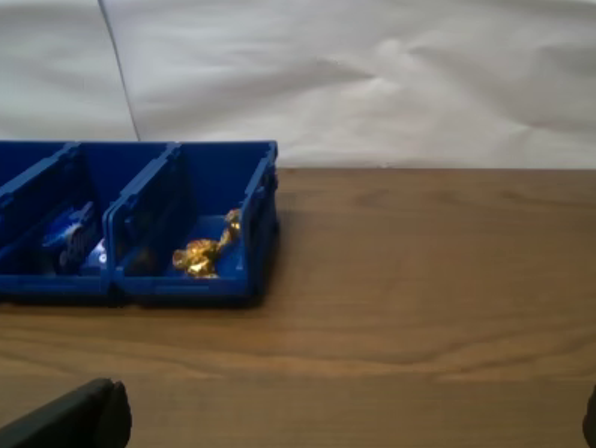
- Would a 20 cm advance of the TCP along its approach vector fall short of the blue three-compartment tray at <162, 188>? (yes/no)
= yes
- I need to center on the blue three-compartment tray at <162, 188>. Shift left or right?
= left
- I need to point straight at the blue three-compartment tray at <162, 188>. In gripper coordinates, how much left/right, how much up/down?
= 17.8 cm to the left, then 9.3 cm down
